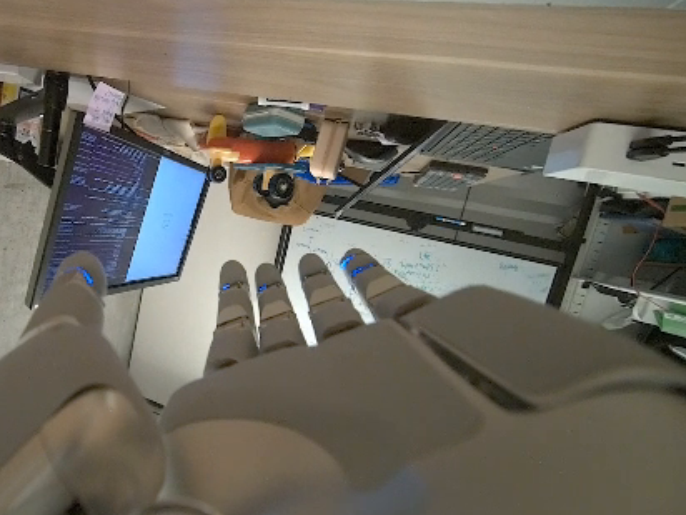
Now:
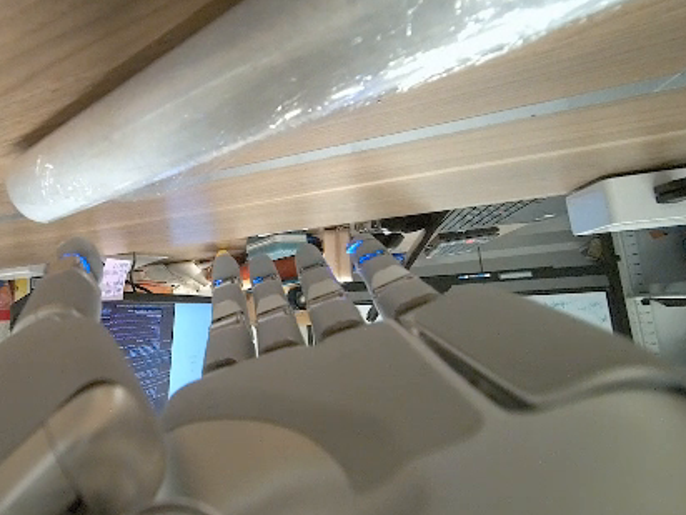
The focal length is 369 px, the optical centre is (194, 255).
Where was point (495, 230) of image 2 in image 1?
[484, 171]
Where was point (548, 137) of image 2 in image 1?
[557, 44]
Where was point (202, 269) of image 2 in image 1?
[195, 133]
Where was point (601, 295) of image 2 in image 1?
[552, 269]
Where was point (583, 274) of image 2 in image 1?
[546, 246]
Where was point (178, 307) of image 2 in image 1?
[164, 161]
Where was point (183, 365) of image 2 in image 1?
[159, 219]
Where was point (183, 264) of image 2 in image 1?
[179, 121]
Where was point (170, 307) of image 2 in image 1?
[156, 157]
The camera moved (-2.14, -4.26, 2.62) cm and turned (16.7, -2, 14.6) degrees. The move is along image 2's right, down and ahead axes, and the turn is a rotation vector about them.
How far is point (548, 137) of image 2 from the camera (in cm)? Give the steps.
Same point in image 1: (557, 44)
Lens distortion: small, but non-square pixels can throw off triangulation
Depth: about 27.0 cm
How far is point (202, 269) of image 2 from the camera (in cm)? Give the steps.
Same point in image 1: (195, 133)
Lens distortion: small, but non-square pixels can throw off triangulation
Depth: about 109.9 cm
